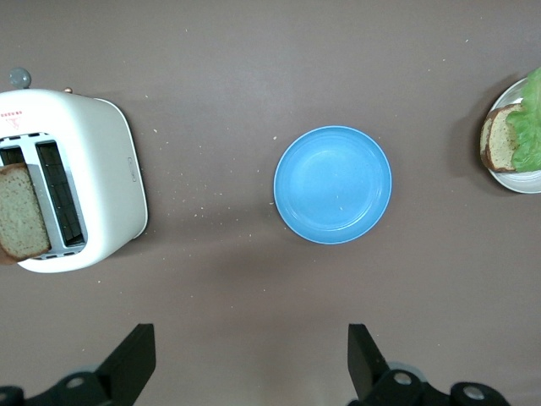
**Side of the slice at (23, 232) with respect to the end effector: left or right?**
Left.

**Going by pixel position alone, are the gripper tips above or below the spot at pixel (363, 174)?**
Below.

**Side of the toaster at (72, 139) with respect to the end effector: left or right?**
Left.

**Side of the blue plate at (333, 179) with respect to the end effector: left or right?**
Right.

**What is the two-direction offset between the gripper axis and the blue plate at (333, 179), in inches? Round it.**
Right 4 inches / up 3 inches.

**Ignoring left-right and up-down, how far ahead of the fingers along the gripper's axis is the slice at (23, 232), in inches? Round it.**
8 inches.

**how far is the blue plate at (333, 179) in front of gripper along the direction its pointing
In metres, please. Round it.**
0.40 metres.

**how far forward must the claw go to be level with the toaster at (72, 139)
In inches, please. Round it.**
9 inches.

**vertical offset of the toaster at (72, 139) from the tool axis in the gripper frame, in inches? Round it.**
Up 5 inches.

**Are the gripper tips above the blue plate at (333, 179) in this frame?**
No.

